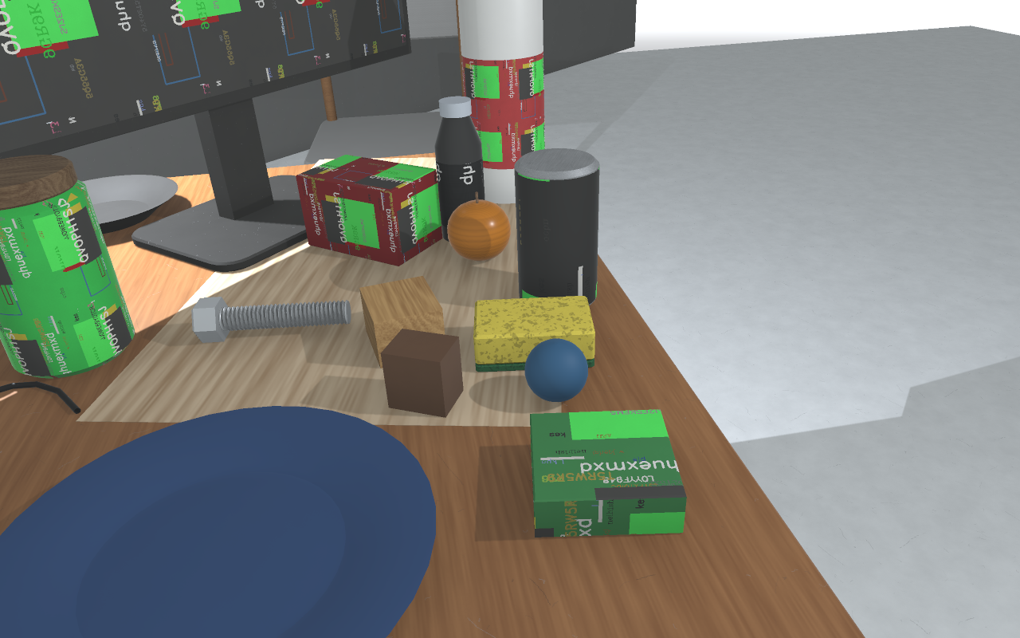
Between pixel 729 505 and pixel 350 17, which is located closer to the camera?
pixel 729 505

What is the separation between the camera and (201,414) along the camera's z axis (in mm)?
507

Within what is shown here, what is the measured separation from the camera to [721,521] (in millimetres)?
403

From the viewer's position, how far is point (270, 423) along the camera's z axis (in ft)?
1.55

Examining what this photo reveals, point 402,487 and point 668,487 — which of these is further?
point 402,487

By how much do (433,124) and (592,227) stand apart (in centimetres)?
149.6

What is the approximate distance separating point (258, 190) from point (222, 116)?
8.9 centimetres

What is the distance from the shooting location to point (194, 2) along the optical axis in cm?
68.4

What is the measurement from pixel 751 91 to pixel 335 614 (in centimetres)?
419.6

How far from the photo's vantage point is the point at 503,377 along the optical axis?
53.2cm

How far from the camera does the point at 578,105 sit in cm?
392.6

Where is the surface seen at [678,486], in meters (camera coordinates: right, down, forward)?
(0.089, 0.088, 0.390)

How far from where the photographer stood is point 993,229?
2.36 m

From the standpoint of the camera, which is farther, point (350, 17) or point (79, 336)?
point (350, 17)

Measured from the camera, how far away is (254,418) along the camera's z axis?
0.48m

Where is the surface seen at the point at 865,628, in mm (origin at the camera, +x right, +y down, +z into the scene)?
(537, 469, 1119)

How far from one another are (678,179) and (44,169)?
2.60m
